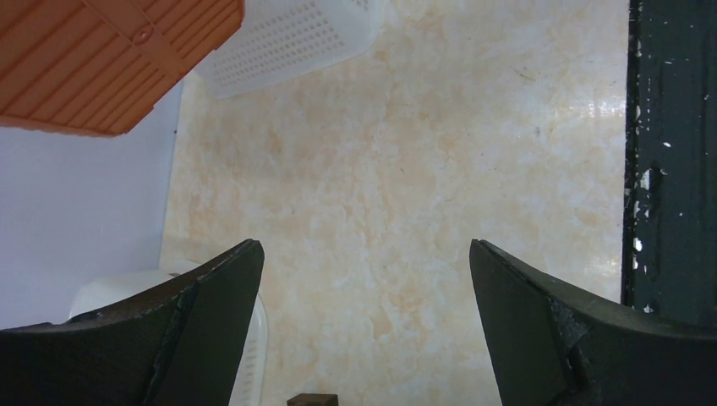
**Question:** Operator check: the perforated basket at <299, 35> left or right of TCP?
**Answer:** left

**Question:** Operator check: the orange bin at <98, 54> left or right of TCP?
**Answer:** left

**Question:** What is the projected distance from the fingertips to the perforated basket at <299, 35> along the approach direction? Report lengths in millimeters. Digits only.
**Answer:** 415

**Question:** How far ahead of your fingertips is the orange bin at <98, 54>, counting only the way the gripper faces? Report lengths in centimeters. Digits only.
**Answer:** 15.7

